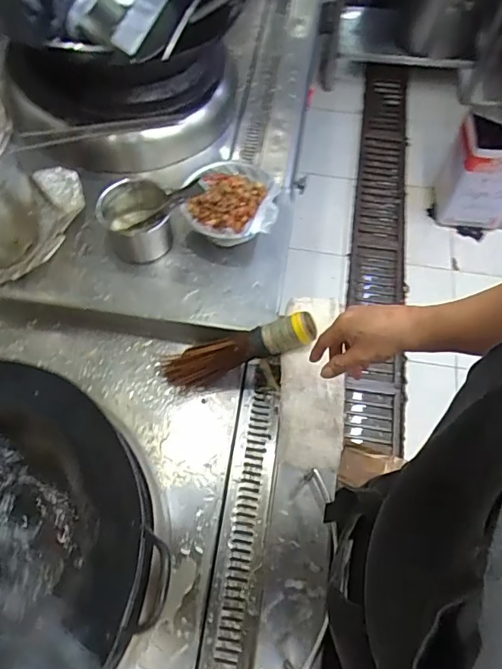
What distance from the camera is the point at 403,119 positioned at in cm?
244.0

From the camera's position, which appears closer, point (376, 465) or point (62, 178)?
point (62, 178)

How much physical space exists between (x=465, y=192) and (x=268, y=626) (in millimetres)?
1758

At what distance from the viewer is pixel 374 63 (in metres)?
2.558

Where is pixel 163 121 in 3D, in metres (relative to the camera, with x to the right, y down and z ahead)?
(-0.182, -0.443, 1.042)

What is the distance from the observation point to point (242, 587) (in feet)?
2.281

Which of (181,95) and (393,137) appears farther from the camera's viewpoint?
(393,137)

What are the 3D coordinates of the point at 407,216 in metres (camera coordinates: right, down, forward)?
(0.641, -0.481, 2.070)

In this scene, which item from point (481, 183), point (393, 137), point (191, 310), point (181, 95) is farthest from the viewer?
point (393, 137)

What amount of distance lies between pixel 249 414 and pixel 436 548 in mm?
521

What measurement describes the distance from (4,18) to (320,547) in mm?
1097

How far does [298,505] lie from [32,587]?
343 mm

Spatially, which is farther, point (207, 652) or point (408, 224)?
point (408, 224)

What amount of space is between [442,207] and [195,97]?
1.266 meters

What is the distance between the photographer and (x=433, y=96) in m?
2.486

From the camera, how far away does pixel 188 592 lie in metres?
0.691

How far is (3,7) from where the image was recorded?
0.952 meters

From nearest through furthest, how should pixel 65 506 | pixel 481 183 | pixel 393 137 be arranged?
pixel 65 506 → pixel 481 183 → pixel 393 137

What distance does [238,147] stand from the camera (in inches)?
44.53

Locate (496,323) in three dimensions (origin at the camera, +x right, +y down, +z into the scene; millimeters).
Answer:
(256, -11, 524)

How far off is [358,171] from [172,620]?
194.1 cm

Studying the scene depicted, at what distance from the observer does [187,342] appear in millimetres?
868

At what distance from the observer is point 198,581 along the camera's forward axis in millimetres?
698
